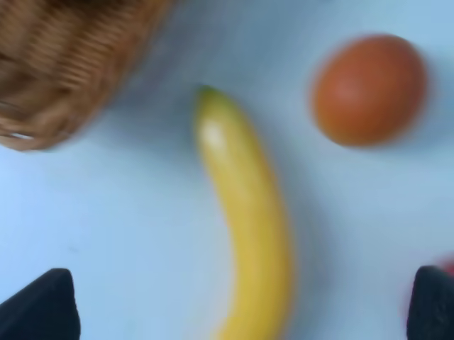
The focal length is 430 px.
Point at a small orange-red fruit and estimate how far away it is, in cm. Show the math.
Location: (368, 88)
Endpoints: (338, 51), (401, 132)
Apparent size = √((401 − 338)² + (132 − 51)²) = 103 px
Physical size ≈ 5.5 cm
Distance from the camera = focal length × physical size / apparent size = 430 × 5.5 / 103 = 23.0 cm
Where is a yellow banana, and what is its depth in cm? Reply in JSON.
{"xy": [245, 213], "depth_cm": 24.4}
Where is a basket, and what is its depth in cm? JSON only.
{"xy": [64, 64], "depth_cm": 27.0}
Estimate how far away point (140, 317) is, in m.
0.283
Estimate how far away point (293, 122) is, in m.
0.275
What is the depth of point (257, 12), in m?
0.277
